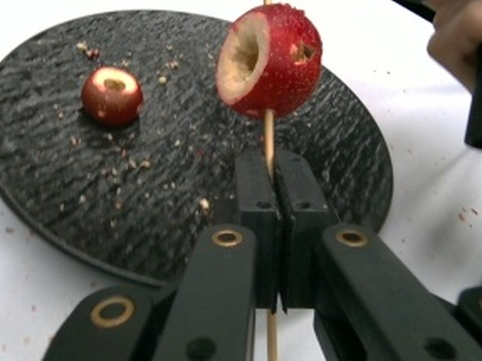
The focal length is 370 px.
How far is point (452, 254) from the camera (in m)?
0.19
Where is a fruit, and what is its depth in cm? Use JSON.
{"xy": [267, 71], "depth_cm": 8.6}
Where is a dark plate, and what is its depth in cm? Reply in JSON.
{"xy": [104, 188], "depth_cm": 15.4}
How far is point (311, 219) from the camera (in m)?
0.08
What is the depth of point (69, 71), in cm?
19.9
